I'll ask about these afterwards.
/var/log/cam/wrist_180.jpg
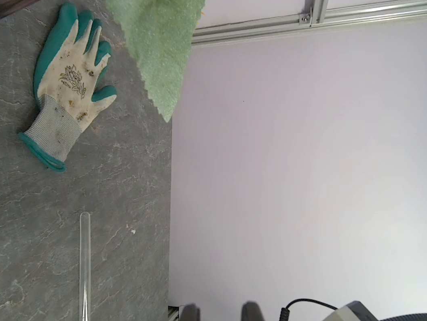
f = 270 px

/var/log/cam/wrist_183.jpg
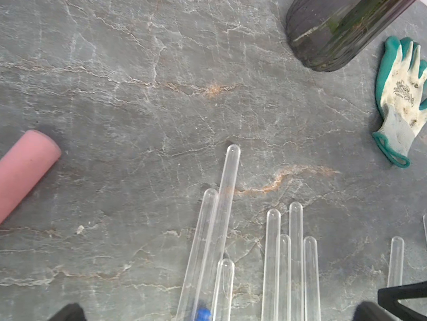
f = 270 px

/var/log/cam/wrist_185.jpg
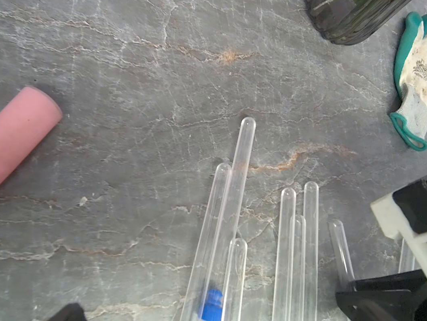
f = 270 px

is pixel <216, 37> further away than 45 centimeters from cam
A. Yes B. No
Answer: B
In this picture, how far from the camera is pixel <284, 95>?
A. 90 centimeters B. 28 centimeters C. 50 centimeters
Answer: B
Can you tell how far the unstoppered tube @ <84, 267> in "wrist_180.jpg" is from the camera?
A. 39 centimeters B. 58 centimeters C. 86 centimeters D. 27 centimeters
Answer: A
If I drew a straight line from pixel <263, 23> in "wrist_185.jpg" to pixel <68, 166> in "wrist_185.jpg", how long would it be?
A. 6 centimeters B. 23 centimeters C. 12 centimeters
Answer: B
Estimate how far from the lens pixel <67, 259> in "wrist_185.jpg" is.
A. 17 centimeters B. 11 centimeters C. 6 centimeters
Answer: A
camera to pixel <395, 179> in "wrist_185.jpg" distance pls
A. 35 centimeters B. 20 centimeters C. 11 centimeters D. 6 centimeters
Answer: A
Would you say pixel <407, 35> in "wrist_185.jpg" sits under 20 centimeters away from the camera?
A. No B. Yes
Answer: A
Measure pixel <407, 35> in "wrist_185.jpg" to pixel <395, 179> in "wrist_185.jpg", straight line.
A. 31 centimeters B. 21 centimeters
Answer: B
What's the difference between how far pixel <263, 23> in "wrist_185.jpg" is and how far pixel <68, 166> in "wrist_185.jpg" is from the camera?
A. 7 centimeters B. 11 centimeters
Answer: B
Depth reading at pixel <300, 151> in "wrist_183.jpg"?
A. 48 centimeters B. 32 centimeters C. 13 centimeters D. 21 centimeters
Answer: B
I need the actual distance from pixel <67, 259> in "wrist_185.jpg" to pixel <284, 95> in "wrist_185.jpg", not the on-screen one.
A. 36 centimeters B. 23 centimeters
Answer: B
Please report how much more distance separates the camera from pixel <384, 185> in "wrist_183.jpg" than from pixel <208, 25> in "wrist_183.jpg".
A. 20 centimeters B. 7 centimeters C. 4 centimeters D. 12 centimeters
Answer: B
